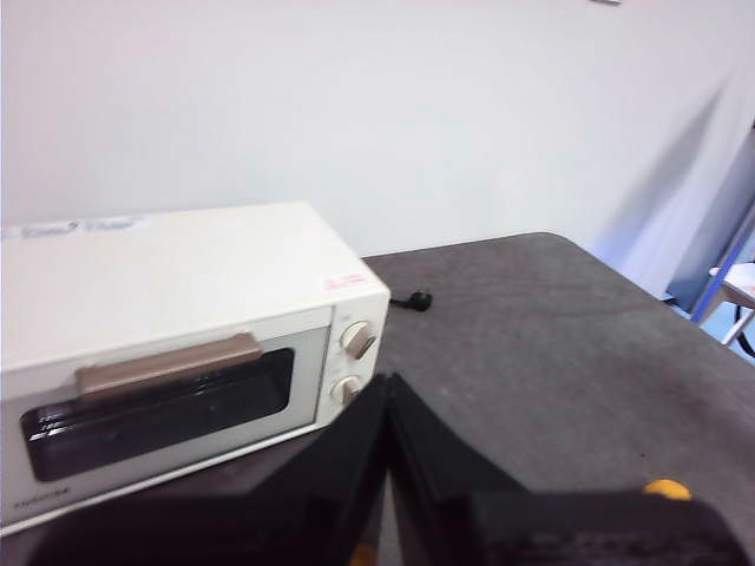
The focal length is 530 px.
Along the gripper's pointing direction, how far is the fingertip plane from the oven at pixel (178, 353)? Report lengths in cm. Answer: The oven at pixel (178, 353): 27.7 cm.
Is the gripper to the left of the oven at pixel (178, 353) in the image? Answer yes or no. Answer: no
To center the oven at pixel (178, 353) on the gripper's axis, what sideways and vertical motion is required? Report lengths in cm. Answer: Shift 16.7 cm to the left and 13.1 cm down.
